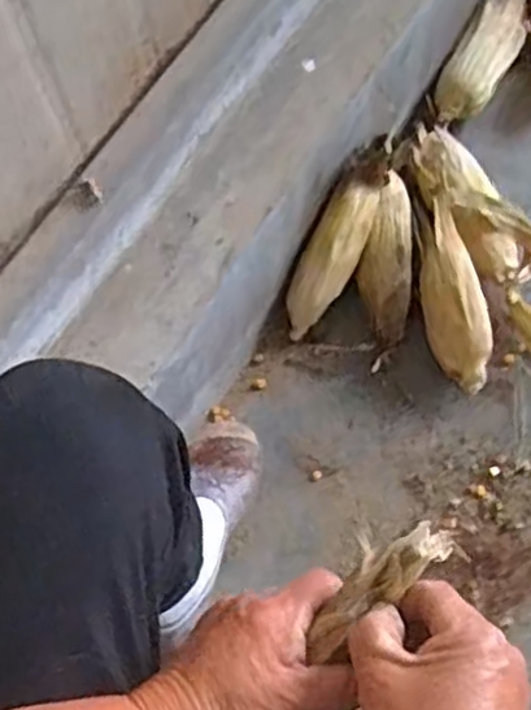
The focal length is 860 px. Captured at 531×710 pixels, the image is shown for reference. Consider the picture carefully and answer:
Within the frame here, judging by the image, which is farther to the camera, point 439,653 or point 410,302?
point 410,302

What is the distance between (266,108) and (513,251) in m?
0.279

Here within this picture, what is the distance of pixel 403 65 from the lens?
2.697 feet

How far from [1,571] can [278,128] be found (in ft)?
1.618

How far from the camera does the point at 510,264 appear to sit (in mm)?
860

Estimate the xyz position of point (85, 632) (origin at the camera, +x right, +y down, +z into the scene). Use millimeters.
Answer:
(-83, 127, 389)

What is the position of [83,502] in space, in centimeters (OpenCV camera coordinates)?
(-8.4, 6.9, 40.1)

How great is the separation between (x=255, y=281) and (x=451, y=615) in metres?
0.474

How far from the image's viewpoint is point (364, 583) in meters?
0.380

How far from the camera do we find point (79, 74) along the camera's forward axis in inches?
24.51

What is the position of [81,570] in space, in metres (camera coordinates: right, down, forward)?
(-0.085, 0.099, 0.395)

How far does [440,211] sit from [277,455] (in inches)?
11.09

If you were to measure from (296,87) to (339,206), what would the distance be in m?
0.119

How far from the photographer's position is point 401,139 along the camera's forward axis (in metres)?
0.947

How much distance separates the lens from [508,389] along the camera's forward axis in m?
0.859

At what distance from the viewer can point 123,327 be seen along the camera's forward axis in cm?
71.2

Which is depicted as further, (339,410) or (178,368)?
(339,410)

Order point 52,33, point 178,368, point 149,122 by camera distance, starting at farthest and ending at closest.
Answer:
point 178,368, point 149,122, point 52,33

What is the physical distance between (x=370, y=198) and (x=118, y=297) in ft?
0.920

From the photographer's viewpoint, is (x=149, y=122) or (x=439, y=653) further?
(x=149, y=122)

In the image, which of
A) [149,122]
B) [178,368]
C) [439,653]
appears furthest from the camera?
[178,368]

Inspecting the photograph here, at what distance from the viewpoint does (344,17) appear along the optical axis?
0.781 m

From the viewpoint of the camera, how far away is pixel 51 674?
0.381m
